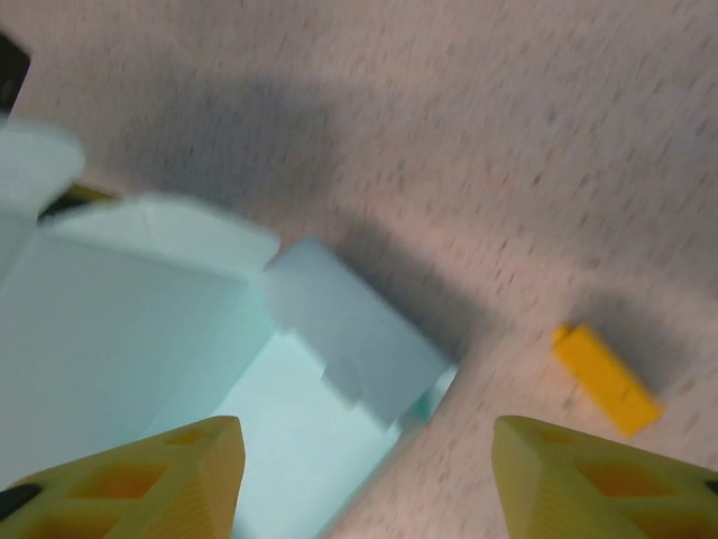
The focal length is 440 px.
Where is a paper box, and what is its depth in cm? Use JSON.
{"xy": [181, 338], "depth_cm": 21.4}
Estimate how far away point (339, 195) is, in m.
0.257
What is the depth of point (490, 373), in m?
0.202
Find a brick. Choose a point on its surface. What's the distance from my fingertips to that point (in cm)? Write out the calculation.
Where the fingertips would meet: pixel (367, 437), depth ≈ 9.3 cm
Brick: pixel (606, 381), depth ≈ 15.4 cm
Forward = object depth - fingertip depth = 15.4 - 9.3 = 6.1 cm
Right of the fingertips ≈ 8.6 cm
Down from the fingertips ≈ 0.3 cm
Distance = sqrt(forward^2 + right^2 + down^2) = sqrt(6.1^2 + 8.6^2 + 0.3^2) = 10.5 cm
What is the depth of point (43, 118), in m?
0.431
